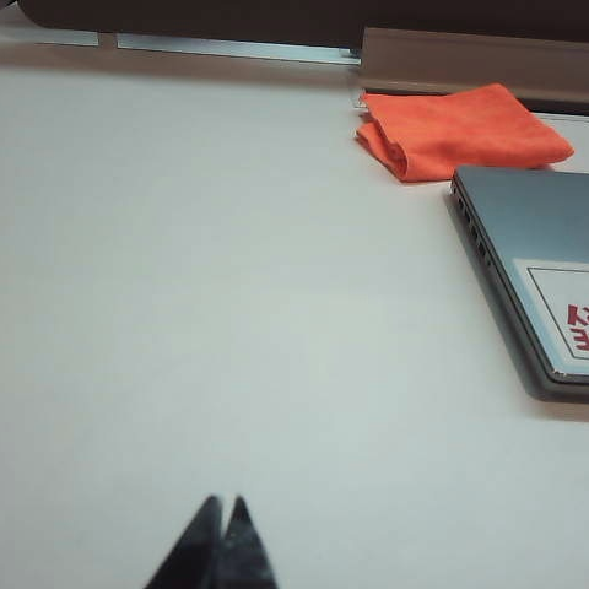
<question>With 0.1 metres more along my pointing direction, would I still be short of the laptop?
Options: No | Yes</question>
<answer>Yes</answer>
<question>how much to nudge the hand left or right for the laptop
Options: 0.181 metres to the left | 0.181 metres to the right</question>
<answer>0.181 metres to the right</answer>
